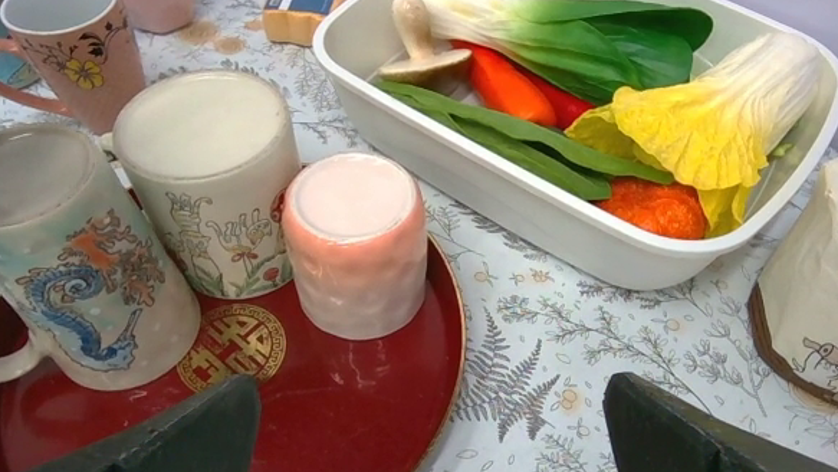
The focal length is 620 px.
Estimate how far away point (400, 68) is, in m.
0.505
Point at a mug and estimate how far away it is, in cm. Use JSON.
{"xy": [36, 209], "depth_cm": 28.3}
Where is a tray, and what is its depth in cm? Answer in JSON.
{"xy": [358, 396], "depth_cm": 38.5}
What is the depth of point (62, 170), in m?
0.297
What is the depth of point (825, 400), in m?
0.387
